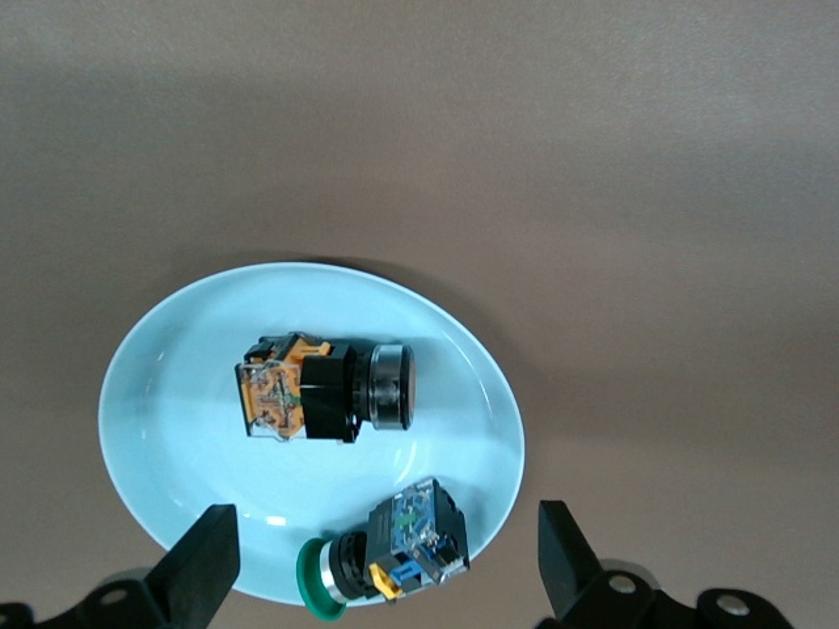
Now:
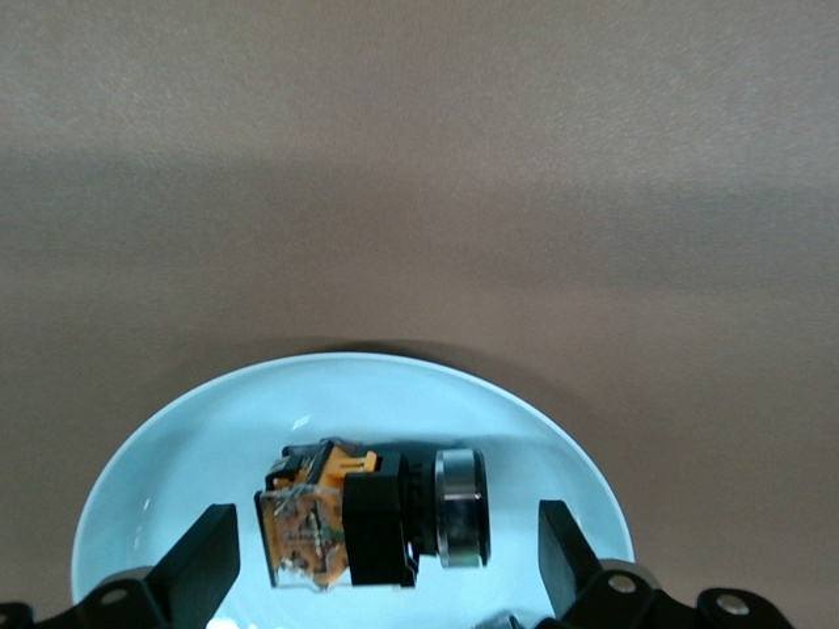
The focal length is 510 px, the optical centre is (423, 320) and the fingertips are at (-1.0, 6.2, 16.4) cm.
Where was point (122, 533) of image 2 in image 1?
[135, 395]
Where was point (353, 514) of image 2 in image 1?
[308, 385]
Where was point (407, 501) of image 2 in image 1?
[349, 379]
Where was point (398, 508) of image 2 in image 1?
[342, 383]
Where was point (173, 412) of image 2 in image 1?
[174, 301]
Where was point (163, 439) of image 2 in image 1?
[165, 324]
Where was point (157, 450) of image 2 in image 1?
[161, 332]
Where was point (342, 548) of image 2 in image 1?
[300, 410]
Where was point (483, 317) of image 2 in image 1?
[419, 244]
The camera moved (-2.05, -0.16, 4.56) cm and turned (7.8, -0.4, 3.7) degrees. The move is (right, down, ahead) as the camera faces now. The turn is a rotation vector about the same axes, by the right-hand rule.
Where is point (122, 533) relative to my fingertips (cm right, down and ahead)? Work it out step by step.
Same point in image 1: (135, 395)
Lens distortion: small
Without the rotation = (135, 395) rotated by (-7.8, 0.4, -3.7) degrees = (138, 486)
Parallax in y = 486 - 533 = -47 px
Pixels from centre = 486 - 320 = 166 px
Depth = (focal length * move down - pixels from centre * move ahead) / parallax = (510 * (-0.16) - 166 * 4.56) / (-47) = (-81.6 - 756.96) / (-47) = -838.56 / (-47) = 17.8 cm
Right of the camera ~ -10.6 cm
Down from the camera ~ 7.6 cm
Offset = (right, down, depth) - fingertips = (-10.6, 7.6, 17.8) - (-1.0, 6.2, 16.4) = (-9.6, 1.4, 1.4) cm
If I closed now, would that point be between the fingertips? no
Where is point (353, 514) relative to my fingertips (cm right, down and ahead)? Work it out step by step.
Same point in image 1: (308, 385)
Lens distortion: small
Without the rotation = (308, 385) rotated by (-7.8, 0.4, -3.7) degrees = (315, 465)
Parallax in y = 465 - 514 = -49 px
Pixels from centre = 465 - 320 = 145 px
Depth = (focal length * move down - pixels from centre * move ahead) / parallax = (510 * (-0.16) - 145 * 4.56) / (-49) = (-81.6 - 661.2) / (-49) = -742.8 / (-49) = 15.2 cm
Right of the camera = (x - centre x) * depth / focal length = (353 - 423) * 15.2 / 510 = -2.1 cm
Down from the camera = (y - centre y) * depth / focal length = (514 - 320) * 15.2 / 510 = 5.8 cm
Offset = (right, down, depth) - fingertips = (-2.1, 5.8, 15.2) - (-1.0, 6.2, 16.4) = (-1.1, -0.4, -1.2) cm
If I closed now, would that point be between the fingertips? yes
